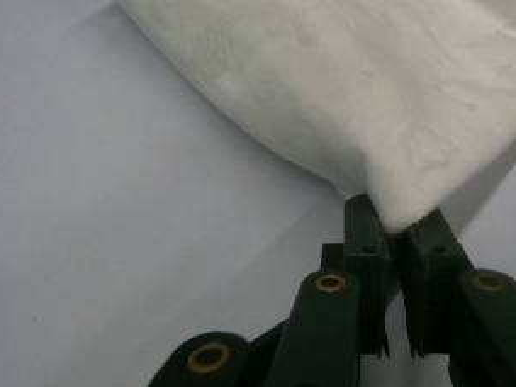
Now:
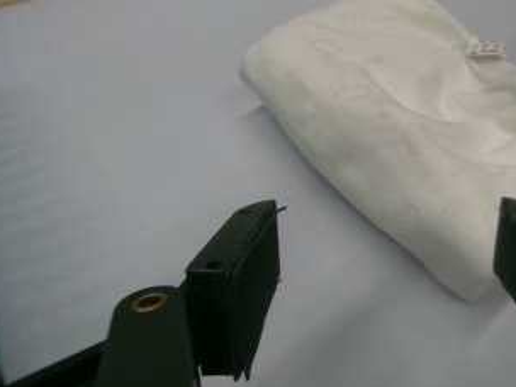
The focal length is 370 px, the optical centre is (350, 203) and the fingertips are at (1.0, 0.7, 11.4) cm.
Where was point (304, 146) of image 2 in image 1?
[170, 53]
